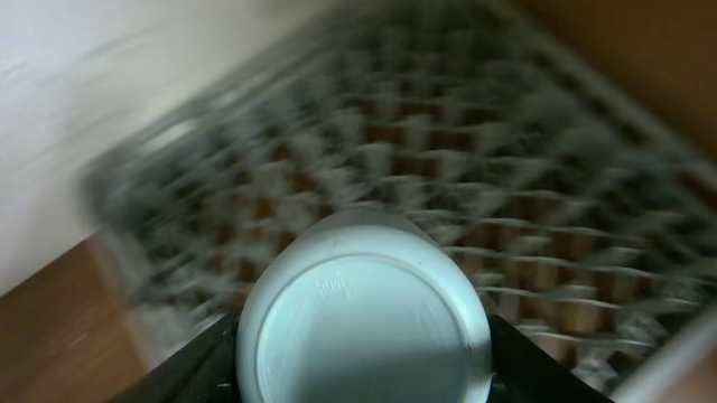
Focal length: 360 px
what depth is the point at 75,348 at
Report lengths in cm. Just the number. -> 41.3
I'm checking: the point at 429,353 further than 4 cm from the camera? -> Yes.
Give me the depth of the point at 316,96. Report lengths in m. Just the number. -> 0.449
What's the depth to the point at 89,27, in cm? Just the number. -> 28.2
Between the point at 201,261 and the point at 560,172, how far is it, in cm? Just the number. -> 41.8
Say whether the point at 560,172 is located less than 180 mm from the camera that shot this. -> No.
